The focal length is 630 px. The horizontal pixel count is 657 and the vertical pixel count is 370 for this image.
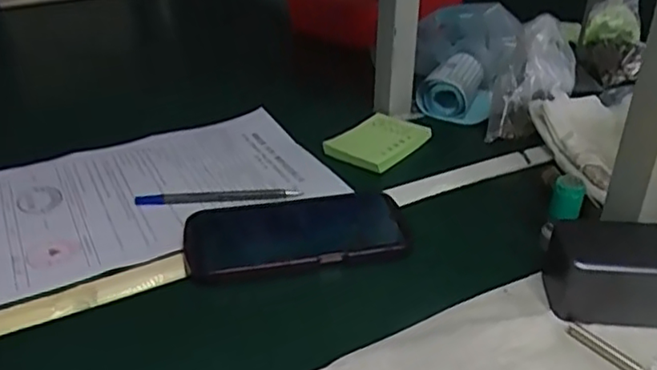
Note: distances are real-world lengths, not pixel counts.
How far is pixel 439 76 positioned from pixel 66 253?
432 millimetres

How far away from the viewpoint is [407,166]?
60.7cm

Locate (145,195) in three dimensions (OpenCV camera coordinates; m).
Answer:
(-0.161, 0.009, 0.556)

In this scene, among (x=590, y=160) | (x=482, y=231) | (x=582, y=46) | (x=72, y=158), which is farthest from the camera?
(x=582, y=46)

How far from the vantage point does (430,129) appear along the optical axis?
0.667m

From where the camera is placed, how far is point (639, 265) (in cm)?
39.2

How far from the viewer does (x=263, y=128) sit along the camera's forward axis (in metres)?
0.687

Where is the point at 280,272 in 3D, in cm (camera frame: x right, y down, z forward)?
(-3.5, 6.4, 46.2)

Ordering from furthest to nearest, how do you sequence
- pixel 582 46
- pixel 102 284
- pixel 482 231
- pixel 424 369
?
pixel 582 46 > pixel 482 231 > pixel 102 284 > pixel 424 369

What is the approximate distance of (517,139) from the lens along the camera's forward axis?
2.128 feet

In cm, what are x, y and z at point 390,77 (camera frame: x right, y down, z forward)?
(6.8, -11.7, 68.8)

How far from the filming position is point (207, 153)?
644 mm

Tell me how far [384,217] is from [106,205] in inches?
9.68

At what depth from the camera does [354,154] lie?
606mm

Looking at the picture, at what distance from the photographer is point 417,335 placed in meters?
0.402

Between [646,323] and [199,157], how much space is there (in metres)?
0.424

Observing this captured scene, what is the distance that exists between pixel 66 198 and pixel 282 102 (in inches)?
28.78

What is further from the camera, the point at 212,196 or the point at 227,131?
the point at 227,131

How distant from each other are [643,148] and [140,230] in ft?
1.274

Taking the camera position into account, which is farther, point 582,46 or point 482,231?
point 582,46

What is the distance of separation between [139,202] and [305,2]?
536 mm

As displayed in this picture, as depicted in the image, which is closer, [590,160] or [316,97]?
[590,160]

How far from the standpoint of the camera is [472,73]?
2.473 ft
